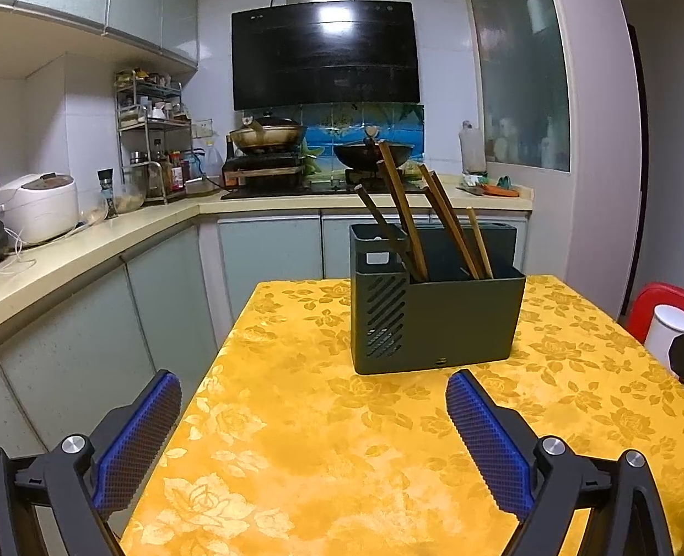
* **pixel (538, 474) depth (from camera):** 63mm
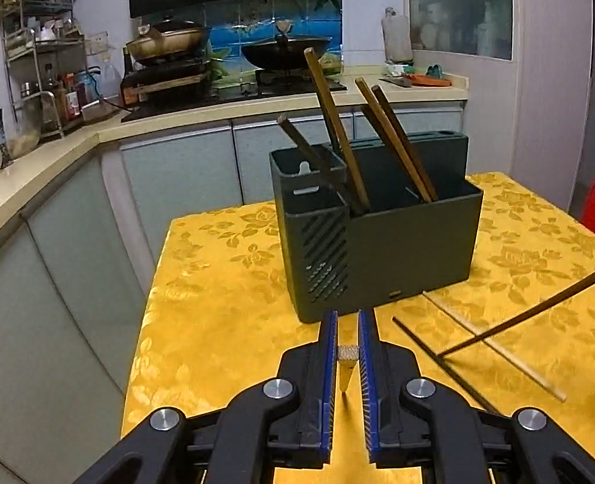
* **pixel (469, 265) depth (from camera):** 384mm
